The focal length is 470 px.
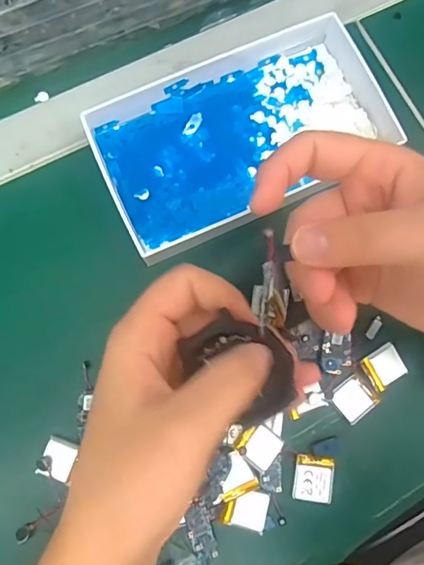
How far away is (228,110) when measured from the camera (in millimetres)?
303

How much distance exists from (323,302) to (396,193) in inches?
2.18

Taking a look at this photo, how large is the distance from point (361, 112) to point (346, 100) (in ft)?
0.042

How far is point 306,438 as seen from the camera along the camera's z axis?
27.0 cm

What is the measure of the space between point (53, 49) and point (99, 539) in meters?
0.281

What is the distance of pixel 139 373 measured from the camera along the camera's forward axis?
0.186 meters

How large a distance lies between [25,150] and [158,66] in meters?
0.103

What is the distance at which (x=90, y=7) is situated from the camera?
29.0 cm

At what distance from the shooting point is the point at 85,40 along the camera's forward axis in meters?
0.301

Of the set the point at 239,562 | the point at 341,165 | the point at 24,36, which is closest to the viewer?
the point at 341,165

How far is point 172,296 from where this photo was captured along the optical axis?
0.674 ft

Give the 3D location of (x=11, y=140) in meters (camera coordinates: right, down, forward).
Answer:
(-0.128, -0.091, 0.300)

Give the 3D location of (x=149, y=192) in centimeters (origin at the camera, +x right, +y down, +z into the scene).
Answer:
(-3.9, -5.6, 29.1)

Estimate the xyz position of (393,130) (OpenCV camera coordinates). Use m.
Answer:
(0.111, -0.093, 0.280)

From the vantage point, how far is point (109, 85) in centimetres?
30.7

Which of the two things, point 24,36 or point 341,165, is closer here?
point 341,165

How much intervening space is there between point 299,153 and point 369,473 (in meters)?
0.186

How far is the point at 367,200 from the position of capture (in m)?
0.200

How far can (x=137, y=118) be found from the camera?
0.299 meters

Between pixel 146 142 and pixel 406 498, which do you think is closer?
pixel 406 498

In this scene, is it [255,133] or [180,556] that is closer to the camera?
[180,556]

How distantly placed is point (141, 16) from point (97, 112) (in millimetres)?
74

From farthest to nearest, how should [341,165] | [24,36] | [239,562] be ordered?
[24,36] > [239,562] > [341,165]
